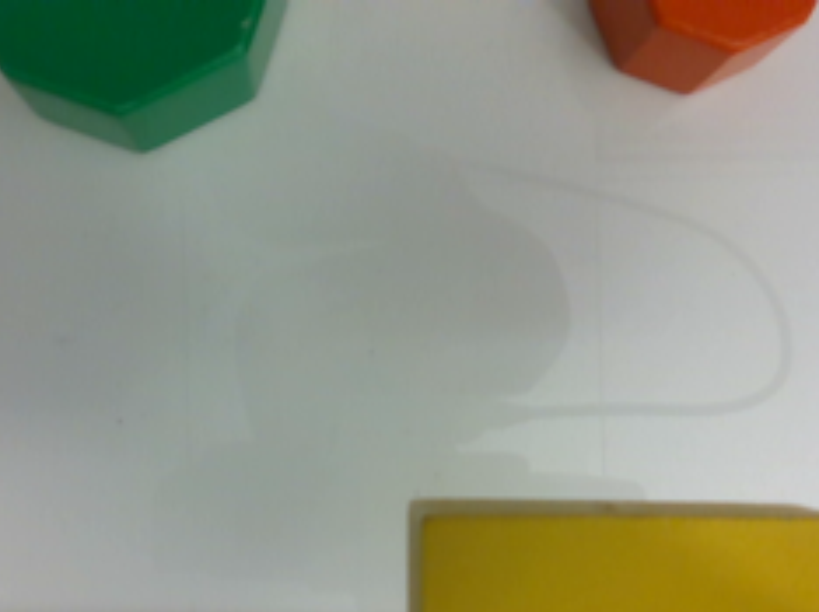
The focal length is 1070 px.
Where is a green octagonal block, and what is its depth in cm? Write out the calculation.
Location: (134, 75)
Edge pixels: (8, 75), (260, 75)
Span in pixels = 260 - 8 = 252 px
Real span: about 4.9 cm
Distance = focal length * real span / span in pixels = 1070 * 4.9 / 252 = 20.8 cm
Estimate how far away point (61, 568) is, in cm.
23.2
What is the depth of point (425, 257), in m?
0.234
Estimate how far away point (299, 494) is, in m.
0.234
